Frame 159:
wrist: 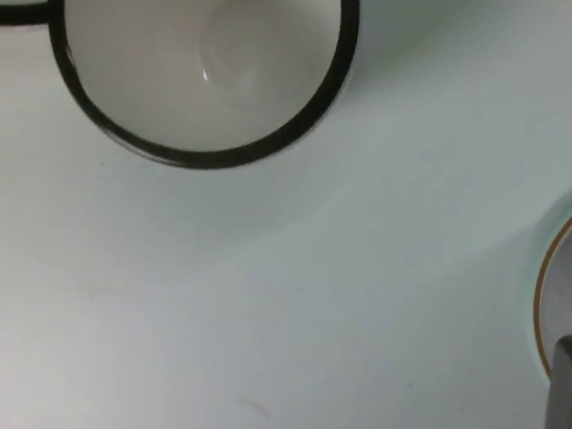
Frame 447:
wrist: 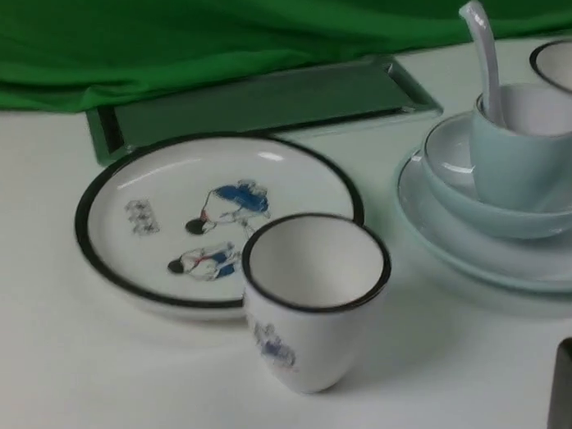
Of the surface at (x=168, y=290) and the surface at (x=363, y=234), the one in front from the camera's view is the surface at (x=363, y=234).
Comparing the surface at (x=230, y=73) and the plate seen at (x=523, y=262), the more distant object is the surface at (x=230, y=73).
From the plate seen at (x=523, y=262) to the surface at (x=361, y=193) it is 5 inches.
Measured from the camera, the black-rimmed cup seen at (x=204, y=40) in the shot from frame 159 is 10 inches away.
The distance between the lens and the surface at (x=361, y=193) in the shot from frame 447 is 22 inches.
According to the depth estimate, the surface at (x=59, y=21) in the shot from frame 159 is 7 inches from the camera.
